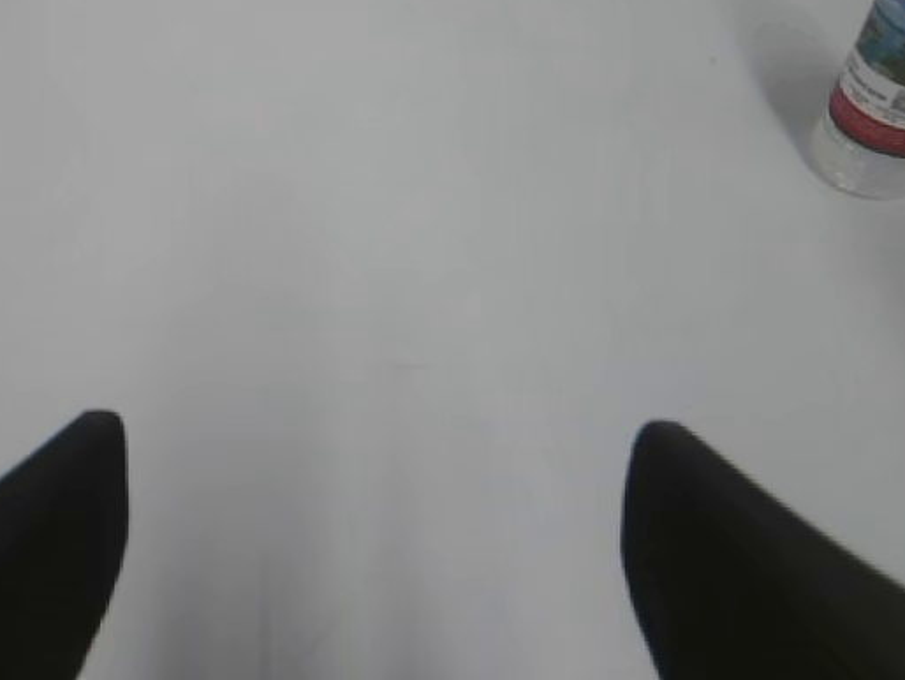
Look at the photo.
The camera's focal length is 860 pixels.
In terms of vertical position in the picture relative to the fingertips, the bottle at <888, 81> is further up.
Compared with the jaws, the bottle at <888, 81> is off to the right.
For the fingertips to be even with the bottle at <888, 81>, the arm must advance 31 cm.
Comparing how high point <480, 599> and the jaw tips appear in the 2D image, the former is lower.
